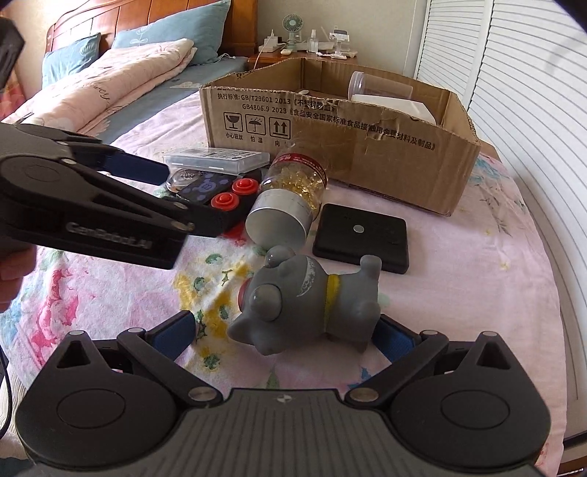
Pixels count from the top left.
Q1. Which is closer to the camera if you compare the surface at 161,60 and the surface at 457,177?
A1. The surface at 457,177, it seems.

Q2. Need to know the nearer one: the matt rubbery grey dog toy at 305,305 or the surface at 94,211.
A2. The surface at 94,211 is closer.

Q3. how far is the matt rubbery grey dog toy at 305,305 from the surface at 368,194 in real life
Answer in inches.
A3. Approximately 5.8 in.

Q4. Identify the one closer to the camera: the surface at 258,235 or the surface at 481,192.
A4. Going with the surface at 258,235.

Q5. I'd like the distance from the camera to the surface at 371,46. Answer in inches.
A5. 42.8 in.

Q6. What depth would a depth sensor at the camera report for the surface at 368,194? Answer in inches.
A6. Looks like 9.0 in.

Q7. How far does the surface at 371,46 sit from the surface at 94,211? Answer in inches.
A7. The distance is about 61.5 in.

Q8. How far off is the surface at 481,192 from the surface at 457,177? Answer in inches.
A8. Looks like 4.4 in.

